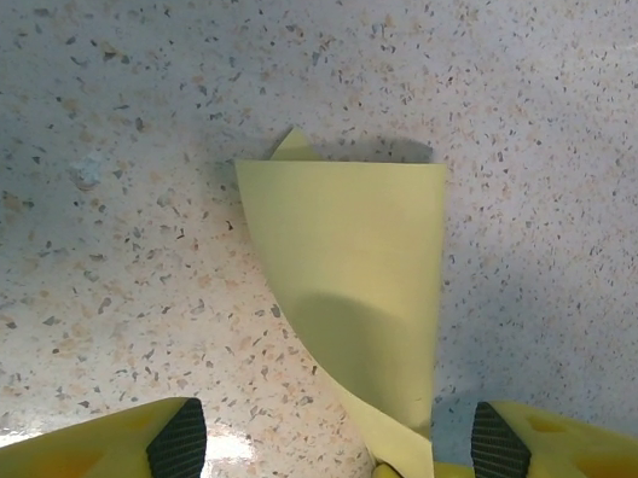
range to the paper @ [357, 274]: 17.1 cm
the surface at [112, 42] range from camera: 12.7 cm
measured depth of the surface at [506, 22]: 20.0 cm
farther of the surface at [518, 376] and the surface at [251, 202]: the surface at [518, 376]
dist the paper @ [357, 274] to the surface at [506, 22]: 12.9 cm
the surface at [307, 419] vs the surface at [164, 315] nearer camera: the surface at [164, 315]
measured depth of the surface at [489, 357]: 22.6 cm
